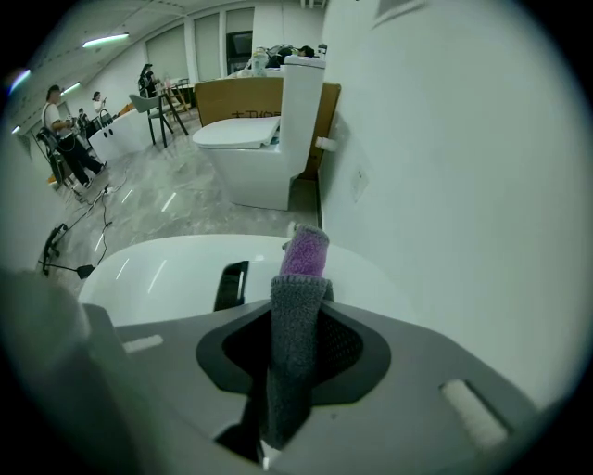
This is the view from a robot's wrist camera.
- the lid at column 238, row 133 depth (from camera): 54.0 centimeters
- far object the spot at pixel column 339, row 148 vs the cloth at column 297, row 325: The spot at pixel column 339, row 148
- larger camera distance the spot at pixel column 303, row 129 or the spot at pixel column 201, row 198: The spot at pixel column 201, row 198
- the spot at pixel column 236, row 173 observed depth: 63.7 centimeters
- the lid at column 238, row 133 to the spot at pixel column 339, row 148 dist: 46.3 centimeters
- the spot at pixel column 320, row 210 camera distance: 83.7 centimeters
